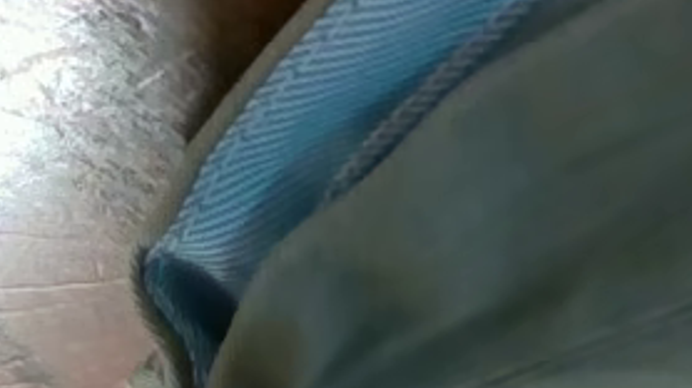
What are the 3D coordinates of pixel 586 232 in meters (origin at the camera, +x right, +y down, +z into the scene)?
(0.022, 0.004, 0.079)

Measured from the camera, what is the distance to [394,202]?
0.075 m

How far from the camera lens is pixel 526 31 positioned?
0.066 m

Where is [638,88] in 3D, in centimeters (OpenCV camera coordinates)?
(2.4, -0.9, 7.0)

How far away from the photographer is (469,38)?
0.215 ft

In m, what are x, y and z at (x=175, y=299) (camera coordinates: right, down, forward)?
(-0.017, 0.011, 0.080)

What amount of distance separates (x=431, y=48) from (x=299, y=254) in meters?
0.024

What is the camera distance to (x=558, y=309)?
0.278 ft

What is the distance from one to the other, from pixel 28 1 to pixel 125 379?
50 mm

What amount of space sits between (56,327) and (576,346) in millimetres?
58

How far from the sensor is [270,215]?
75 millimetres

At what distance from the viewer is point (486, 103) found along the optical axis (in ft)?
0.228

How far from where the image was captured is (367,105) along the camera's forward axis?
6.8cm

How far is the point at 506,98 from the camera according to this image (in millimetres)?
69

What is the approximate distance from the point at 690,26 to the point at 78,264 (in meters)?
0.063

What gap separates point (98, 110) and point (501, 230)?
0.039 m

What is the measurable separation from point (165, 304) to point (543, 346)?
0.130ft

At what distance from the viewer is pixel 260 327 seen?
8.2 cm
